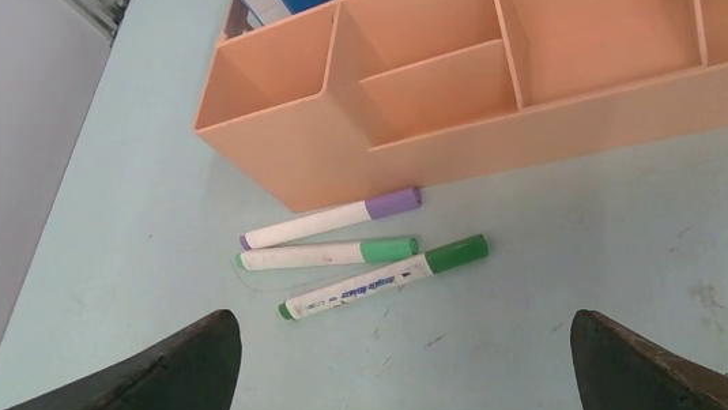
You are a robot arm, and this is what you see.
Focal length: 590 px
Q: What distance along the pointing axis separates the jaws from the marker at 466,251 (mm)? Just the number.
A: 108
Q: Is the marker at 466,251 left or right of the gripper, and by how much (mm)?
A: 32 to the right
